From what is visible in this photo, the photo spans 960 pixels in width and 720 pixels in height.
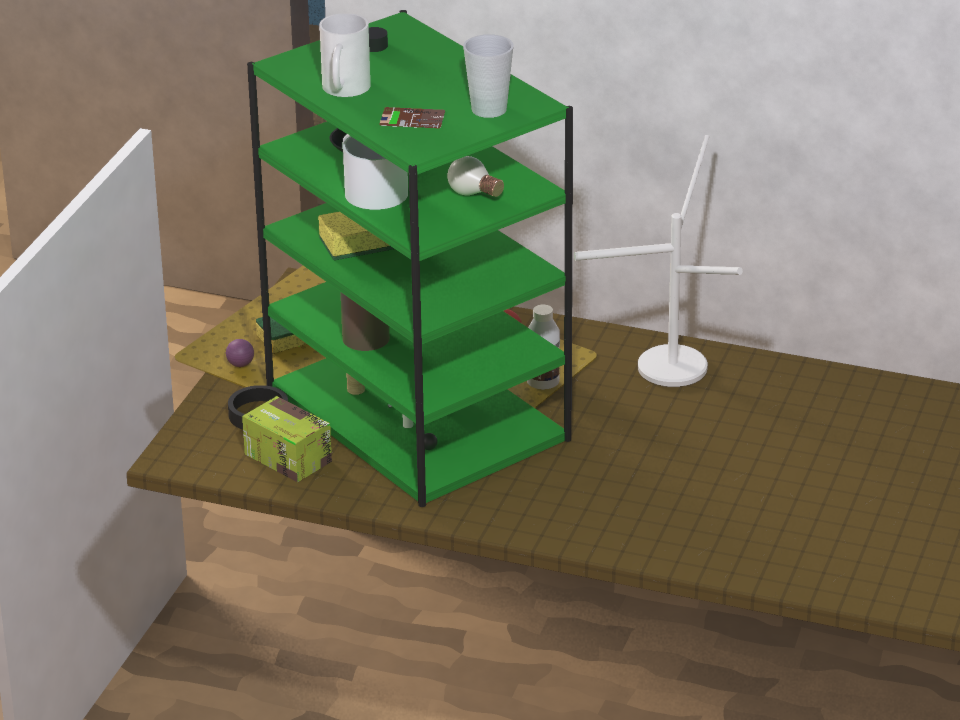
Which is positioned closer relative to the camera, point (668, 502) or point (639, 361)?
point (668, 502)

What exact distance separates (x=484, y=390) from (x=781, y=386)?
1.764 feet

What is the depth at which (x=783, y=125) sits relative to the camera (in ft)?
15.597

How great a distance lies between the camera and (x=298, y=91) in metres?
4.245

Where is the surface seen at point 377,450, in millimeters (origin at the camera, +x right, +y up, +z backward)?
(-152, -135, -4450)

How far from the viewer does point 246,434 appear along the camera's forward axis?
14.604 feet

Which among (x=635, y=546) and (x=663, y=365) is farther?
(x=663, y=365)

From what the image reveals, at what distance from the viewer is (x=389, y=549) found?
17.868ft

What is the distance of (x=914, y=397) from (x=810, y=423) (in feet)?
0.588

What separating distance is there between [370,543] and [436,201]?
4.406 ft

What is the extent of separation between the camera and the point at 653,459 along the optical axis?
4.452m

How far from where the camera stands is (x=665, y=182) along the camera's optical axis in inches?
192.23

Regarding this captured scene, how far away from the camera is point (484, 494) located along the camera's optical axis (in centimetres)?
438.2

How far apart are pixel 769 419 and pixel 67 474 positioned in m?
1.142

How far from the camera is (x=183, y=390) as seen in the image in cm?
590.2

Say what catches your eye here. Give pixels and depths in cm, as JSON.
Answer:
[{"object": "cap", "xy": [377, 39], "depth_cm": 433.5}, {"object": "mug", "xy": [371, 177], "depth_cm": 420.5}]

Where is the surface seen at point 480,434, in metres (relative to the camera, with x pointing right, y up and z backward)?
(0.001, -0.112, -4.482)
